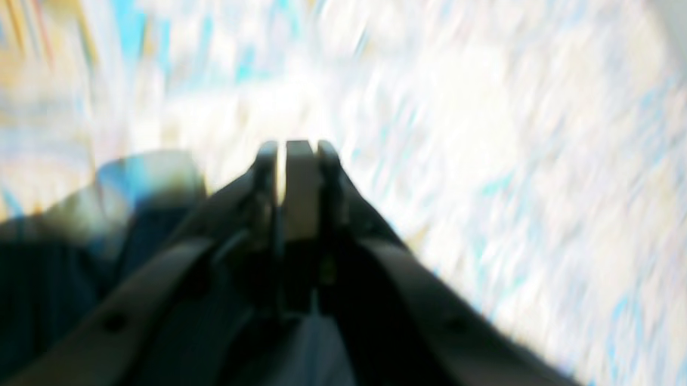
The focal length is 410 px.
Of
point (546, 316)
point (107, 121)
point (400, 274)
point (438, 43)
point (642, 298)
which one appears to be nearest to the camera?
point (400, 274)

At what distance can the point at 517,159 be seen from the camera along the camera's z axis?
31.0 cm

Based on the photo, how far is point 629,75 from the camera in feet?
1.564

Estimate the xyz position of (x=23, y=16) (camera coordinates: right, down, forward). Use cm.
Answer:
(-10.3, -5.7, 12.0)

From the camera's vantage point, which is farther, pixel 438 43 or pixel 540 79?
pixel 540 79

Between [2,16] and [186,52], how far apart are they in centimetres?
5.9

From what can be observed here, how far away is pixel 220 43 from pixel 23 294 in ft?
0.381

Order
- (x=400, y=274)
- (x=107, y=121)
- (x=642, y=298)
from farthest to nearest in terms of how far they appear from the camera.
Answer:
(x=642, y=298) > (x=107, y=121) > (x=400, y=274)

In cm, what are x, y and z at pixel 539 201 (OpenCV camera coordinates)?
(14.5, 0.6, 32.7)

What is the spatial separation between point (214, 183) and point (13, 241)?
0.069 metres

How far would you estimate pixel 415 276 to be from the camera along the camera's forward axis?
77mm

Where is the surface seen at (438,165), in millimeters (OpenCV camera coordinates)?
(55, -17, 251)

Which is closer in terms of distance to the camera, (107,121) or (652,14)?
(107,121)

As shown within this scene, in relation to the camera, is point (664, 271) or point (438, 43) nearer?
point (438, 43)

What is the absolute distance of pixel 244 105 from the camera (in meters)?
0.171

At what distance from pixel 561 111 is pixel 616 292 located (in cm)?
18.3

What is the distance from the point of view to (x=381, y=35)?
22.8cm

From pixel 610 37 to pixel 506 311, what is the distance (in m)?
0.331

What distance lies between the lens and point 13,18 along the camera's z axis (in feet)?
0.389

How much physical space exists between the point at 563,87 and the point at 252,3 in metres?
0.295

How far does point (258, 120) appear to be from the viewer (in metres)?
0.174

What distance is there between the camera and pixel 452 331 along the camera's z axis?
0.214 feet

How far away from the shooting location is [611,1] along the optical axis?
45.9cm
